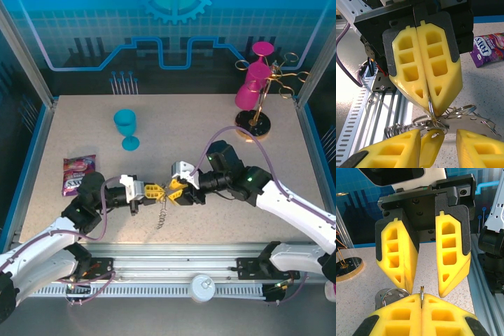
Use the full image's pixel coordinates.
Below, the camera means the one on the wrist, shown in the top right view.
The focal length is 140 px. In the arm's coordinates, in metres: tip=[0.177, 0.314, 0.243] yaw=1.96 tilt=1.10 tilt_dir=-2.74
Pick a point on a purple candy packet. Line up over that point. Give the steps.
Purple candy packet: at (496, 43)
Where the gripper would land: (438, 142)
Error right in the image ≈ 0.194 m
Error up in the image ≈ 0.354 m
Image right, in the arm's axes = (cos(yaw), sin(yaw)) = (cos(1.96), sin(1.96)) = (-0.379, 0.925)
Image up, in the arm's axes = (-sin(yaw), cos(yaw)) = (-0.925, -0.379)
Move = error right * image right + error up * image up = 0.194 * (-0.379, 0.925) + 0.354 * (-0.925, -0.379) = (-0.401, 0.045) m
Goal = tip + move = (0.177, 0.314) + (-0.401, 0.045) = (-0.224, 0.359) m
Distance to move = sqrt((-0.401)^2 + 0.045^2) = 0.404 m
Lined up already (within 0.02 m)? 0.404 >= 0.02, so no
